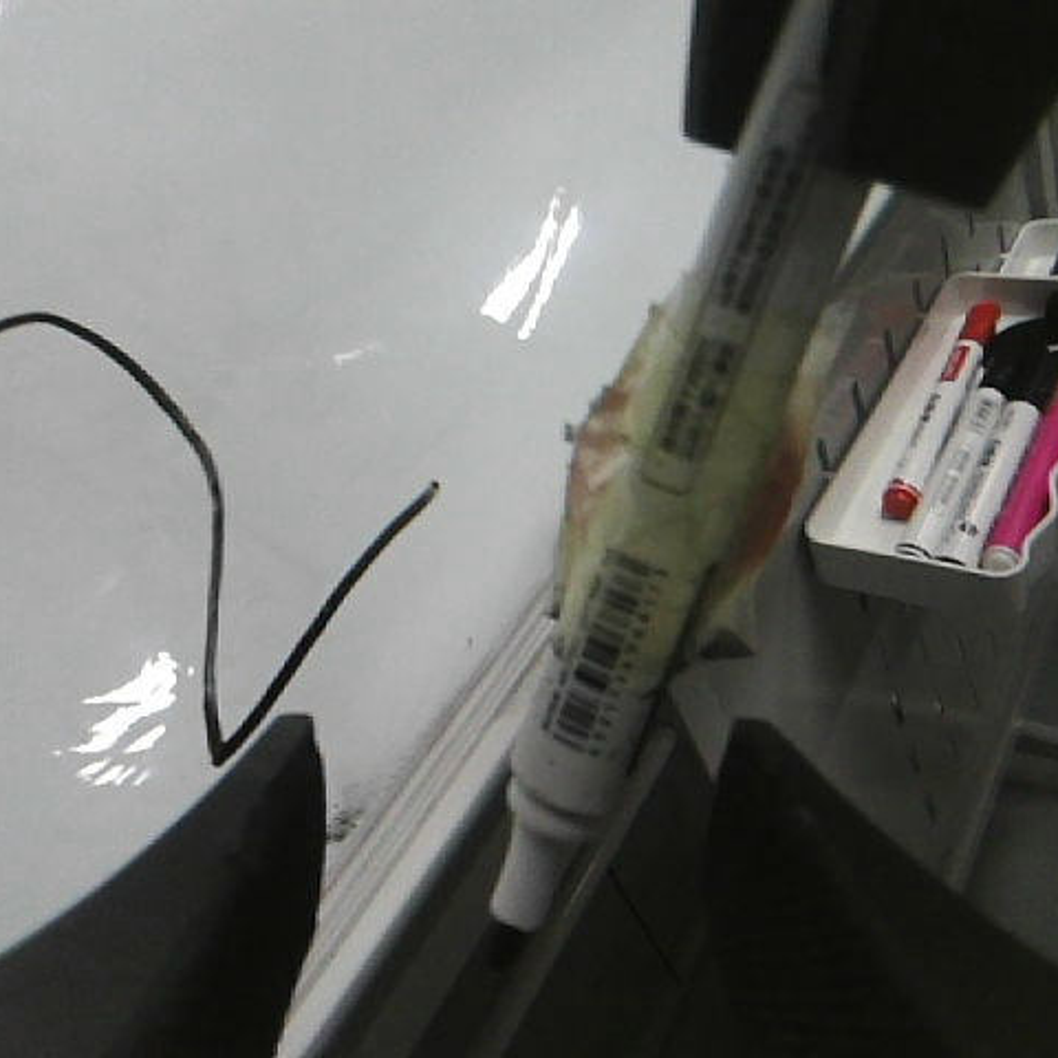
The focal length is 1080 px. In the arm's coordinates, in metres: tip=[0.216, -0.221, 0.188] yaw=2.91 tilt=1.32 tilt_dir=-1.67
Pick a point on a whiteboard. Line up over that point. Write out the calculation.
Whiteboard: pixel (254, 199)
Going straight down, the gripper lands at: (515, 794)
Error right in the image ≈ -0.063 m
Error up in the image ≈ 0.183 m
Image right, in the arm's axes = (cos(yaw), sin(yaw)) = (cos(2.91), sin(2.91)) = (-0.973, 0.230)
Image up, in the arm's axes = (-sin(yaw), cos(yaw)) = (-0.230, -0.973)
Move = error right · image right + error up · image up = -0.063 · (-0.973, 0.230) + 0.183 · (-0.230, -0.973) = (0.019, -0.193) m
Goal = tip + move = (0.216, -0.221) + (0.019, -0.193) = (0.235, -0.414) m
Length of the move = √(0.019² + (-0.193)²) = 0.194 m
Lined up to begin with (within 0.02 m)? 0.194 ≥ 0.02, so no
